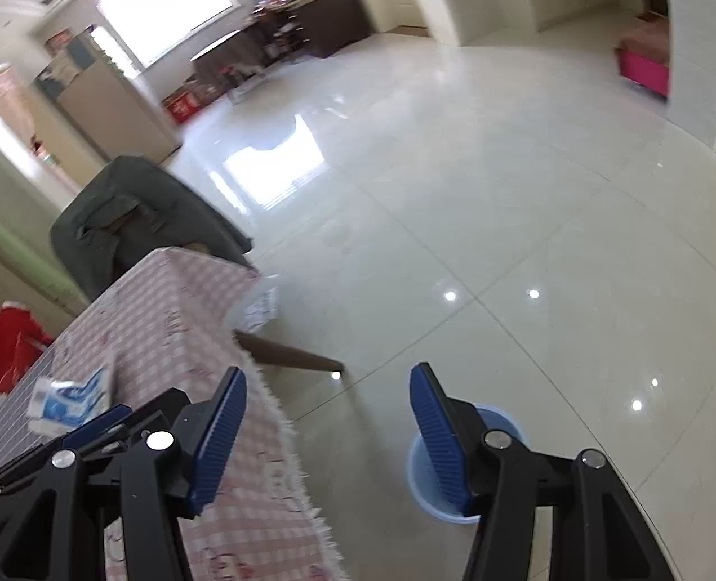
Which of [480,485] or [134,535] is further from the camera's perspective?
[480,485]

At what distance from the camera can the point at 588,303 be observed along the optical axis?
2.879ft

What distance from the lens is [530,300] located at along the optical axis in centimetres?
96.4

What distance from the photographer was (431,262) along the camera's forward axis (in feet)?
3.850

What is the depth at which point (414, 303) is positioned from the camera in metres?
1.111

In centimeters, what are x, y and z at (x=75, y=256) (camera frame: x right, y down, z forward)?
(-93.0, -11.1, 86.5)

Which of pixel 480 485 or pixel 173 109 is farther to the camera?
pixel 173 109

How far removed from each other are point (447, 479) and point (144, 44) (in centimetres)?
493.5

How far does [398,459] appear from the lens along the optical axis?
33.70 inches

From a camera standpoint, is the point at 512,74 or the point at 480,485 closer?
the point at 480,485

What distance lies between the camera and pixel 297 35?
9.776ft

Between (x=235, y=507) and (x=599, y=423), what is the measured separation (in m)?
0.882

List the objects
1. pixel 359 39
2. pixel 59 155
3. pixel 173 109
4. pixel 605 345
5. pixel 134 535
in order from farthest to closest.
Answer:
1. pixel 173 109
2. pixel 359 39
3. pixel 59 155
4. pixel 605 345
5. pixel 134 535

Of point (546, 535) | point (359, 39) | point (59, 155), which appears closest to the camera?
point (546, 535)

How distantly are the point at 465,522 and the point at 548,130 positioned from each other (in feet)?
5.105

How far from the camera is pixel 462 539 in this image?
677mm

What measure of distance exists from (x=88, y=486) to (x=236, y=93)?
4.026m

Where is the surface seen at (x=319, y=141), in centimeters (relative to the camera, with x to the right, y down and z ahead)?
(-21.6, -88.7, 192.3)

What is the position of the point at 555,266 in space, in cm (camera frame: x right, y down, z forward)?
(63.9, -7.5, 98.4)

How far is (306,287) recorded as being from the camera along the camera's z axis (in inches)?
52.04

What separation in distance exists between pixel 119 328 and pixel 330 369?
0.666 m

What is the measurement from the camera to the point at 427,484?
0.647 meters

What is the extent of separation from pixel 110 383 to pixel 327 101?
2410mm
